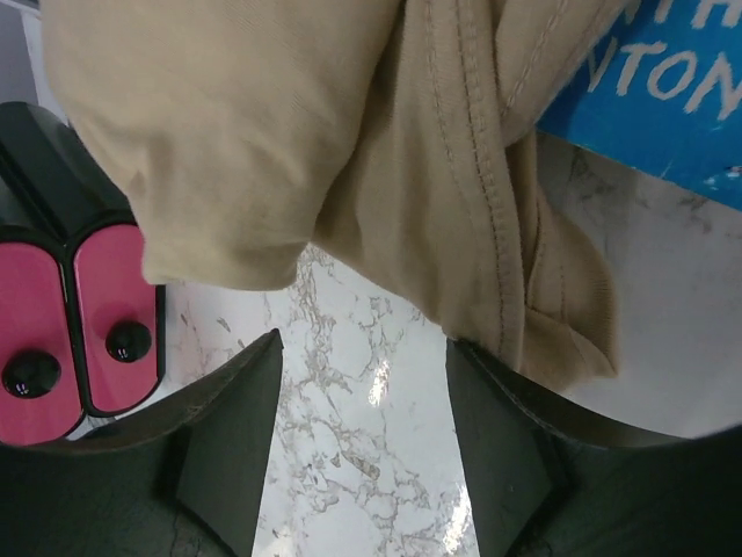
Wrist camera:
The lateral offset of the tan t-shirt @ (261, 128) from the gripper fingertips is 2.4 cm left.
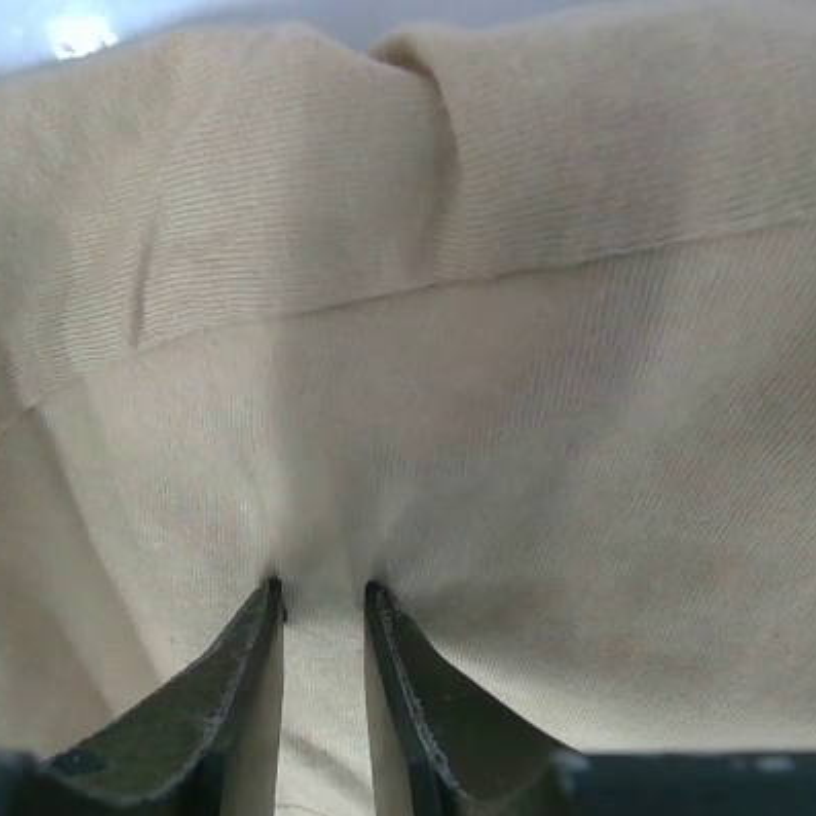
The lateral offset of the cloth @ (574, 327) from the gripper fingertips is 3.4 cm right.
